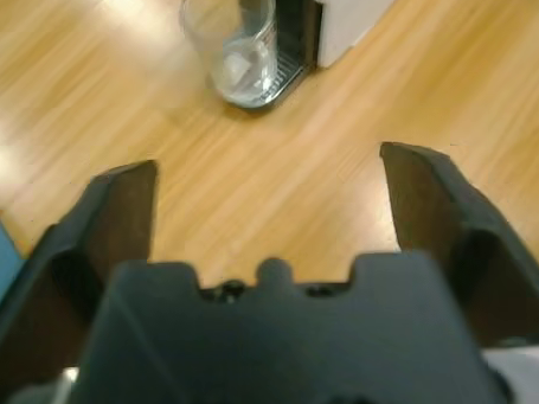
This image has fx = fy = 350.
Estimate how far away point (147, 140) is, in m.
0.360
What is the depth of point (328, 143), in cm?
34.7
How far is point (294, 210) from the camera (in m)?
0.330
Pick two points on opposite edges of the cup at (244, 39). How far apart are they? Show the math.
Actual size ≈ 6.8 cm
Edge pixels: (190, 41), (276, 38)
Size in pixels = √((276 - 190)² + (41 - 38)²) = 86 px
